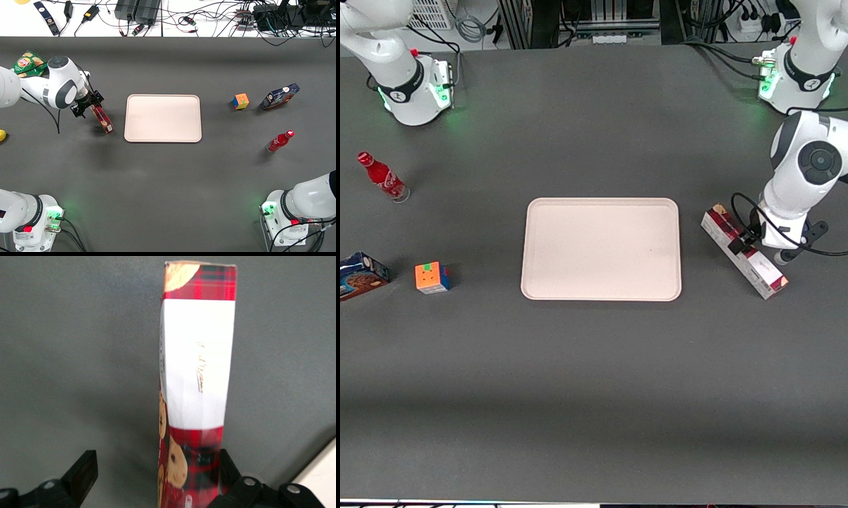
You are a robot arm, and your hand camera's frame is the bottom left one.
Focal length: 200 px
Is the red box seen at <197, 382> less than 77 millimetres out from the lens?
no
Say how far the red box seen at <197, 382> is from the spot at <96, 410>. Say it as you would aloud.
one hundred thirty-two millimetres
Measured from the camera, is the spot at <324, 430> farther than the spot at <246, 277>?
yes
